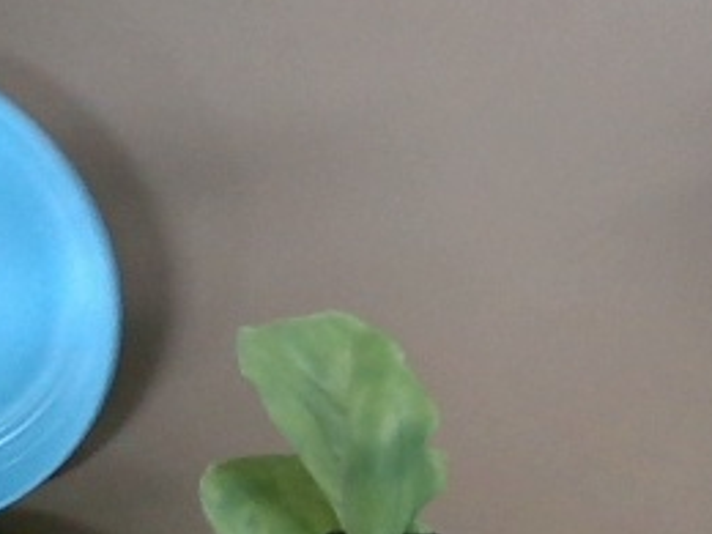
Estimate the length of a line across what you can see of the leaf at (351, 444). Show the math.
Physical size ≈ 2.2 cm
Opposite edges: (307, 469), (430, 402)
Apparent size = √((430 − 307)² + (469 − 402)²) = 140 px
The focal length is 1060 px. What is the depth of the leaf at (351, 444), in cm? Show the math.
Depth = focal length × physical size / apparent size = 1060 × 2.2 / 140 = 16.7 cm
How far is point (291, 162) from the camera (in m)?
0.414
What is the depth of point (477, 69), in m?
0.407
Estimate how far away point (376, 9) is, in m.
0.399
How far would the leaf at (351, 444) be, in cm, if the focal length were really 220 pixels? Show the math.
Depth = focal length × physical size / apparent size = 220 × 2.2 / 140 = 3.5 cm
